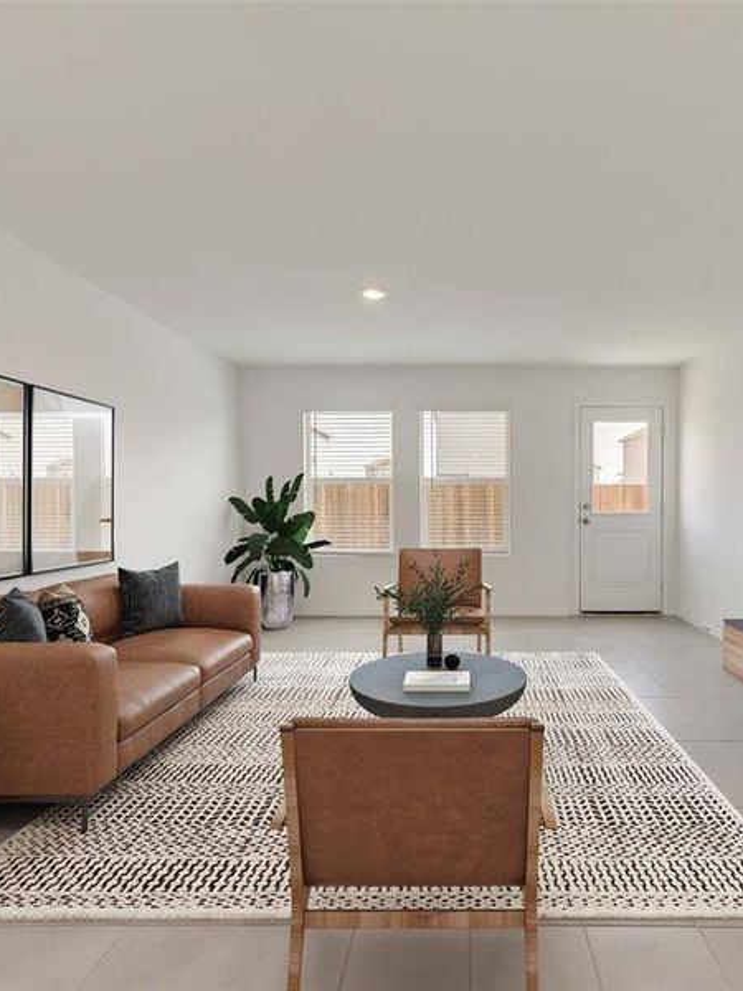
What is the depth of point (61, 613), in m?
3.22
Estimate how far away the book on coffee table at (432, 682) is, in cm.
286.7
